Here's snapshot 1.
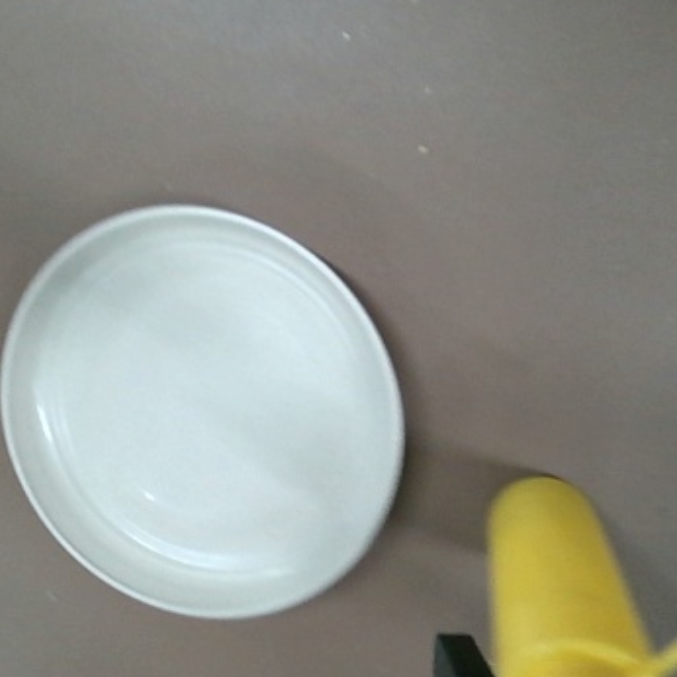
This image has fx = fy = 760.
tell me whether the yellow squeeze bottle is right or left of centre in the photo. right
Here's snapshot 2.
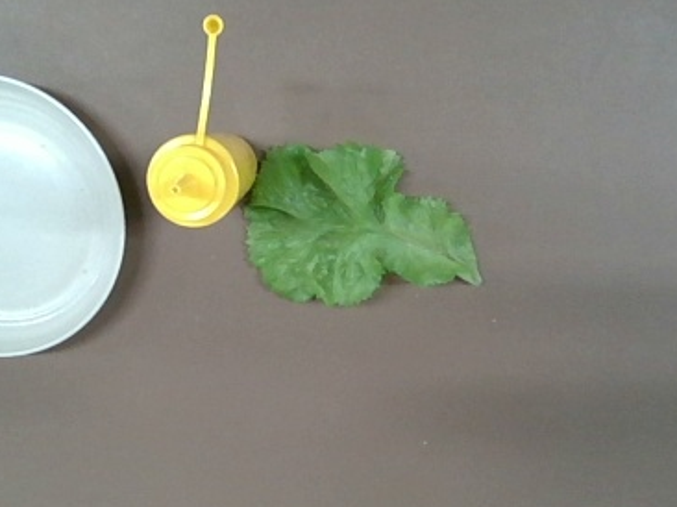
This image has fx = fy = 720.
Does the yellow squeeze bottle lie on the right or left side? left
